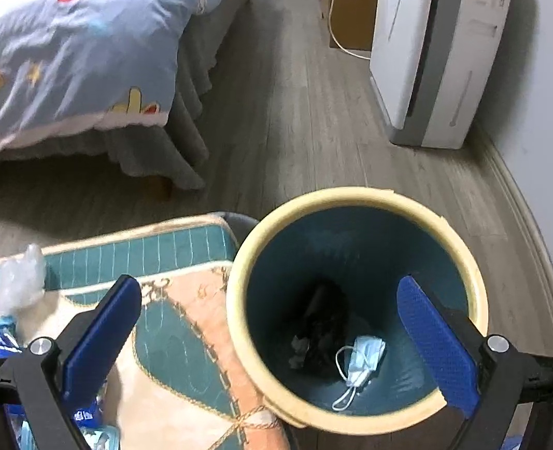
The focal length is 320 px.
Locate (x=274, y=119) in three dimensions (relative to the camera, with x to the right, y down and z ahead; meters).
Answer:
(-0.005, -0.302, 0.879)

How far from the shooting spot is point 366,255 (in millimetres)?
407

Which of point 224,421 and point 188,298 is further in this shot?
point 188,298

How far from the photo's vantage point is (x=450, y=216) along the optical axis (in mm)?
666

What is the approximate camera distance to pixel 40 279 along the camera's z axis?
0.286m

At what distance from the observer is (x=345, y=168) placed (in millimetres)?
757

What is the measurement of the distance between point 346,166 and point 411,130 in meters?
0.216

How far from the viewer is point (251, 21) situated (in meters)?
1.436

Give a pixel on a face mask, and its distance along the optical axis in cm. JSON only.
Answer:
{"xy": [364, 363], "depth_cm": 45.8}

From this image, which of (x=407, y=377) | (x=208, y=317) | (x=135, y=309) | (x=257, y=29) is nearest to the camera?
(x=135, y=309)

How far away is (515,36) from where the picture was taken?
51.1cm

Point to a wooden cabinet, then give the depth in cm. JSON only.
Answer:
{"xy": [349, 2], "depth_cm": 101.0}

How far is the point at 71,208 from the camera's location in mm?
677

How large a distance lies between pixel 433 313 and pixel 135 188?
2.464 ft

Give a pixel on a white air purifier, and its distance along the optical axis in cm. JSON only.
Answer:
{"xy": [439, 28], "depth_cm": 53.2}

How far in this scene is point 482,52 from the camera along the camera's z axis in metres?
0.557

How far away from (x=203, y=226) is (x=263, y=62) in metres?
0.971

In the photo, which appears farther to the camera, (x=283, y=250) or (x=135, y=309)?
(x=283, y=250)

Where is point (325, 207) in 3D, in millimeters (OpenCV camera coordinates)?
(54, -19, 354)

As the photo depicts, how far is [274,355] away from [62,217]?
1.969ft
